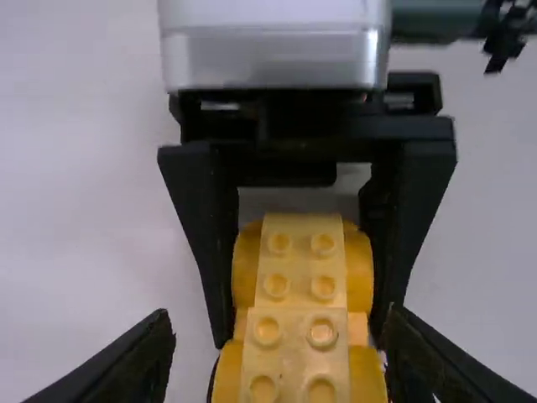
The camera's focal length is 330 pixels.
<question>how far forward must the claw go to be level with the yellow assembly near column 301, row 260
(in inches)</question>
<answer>1.2 inches</answer>
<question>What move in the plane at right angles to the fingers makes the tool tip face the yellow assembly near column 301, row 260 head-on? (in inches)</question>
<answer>Right: 0.4 inches, then up: 0.0 inches</answer>
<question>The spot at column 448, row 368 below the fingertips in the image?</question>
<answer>Yes</answer>
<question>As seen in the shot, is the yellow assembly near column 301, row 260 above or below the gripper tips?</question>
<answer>Above</answer>
